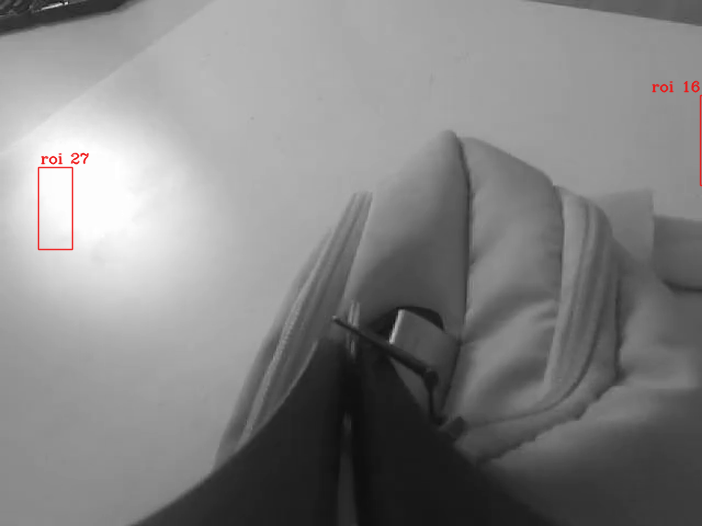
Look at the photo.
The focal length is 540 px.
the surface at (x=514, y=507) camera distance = 0.064m
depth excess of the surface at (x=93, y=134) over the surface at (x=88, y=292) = 0.179m
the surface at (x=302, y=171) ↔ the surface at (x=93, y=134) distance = 0.328m
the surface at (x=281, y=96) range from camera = 0.574m
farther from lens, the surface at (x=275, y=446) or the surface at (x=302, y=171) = the surface at (x=302, y=171)
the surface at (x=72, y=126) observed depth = 0.695m
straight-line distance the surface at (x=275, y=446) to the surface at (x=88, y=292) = 0.463m
